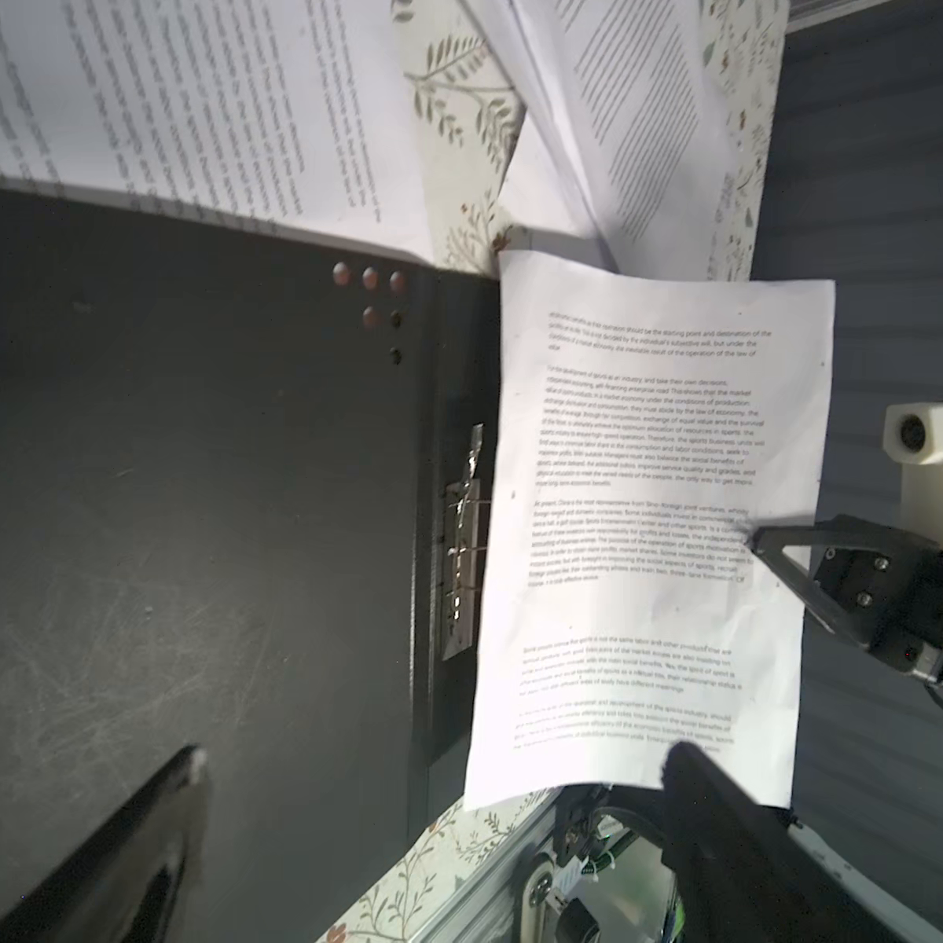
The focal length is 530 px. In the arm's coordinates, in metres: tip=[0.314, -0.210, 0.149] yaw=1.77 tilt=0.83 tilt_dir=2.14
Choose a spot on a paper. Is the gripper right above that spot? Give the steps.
Paper: pixel (662, 410)
Spot straight below the gripper: (159, 577)
Gap right in the picture: about 0.260 m
Gap up in the picture: about 0.041 m
Picture right, in the arm's axes = (cos(yaw), sin(yaw)) = (cos(1.77), sin(1.77)) = (-0.198, 0.980)
Picture up, in the arm's axes = (-sin(yaw), cos(yaw)) = (-0.980, -0.198)
Move = gap right * picture right + gap up * picture up = 0.260 * (-0.198, 0.980) + 0.041 * (-0.980, -0.198) = (-0.092, 0.247) m
Target = tip + move = (0.314, -0.210) + (-0.092, 0.247) = (0.222, 0.037) m
Length of the move = sqrt((-0.092)^2 + 0.247^2) = 0.264 m
Lined up (within 0.02 m)? 0.264 >= 0.02, so no
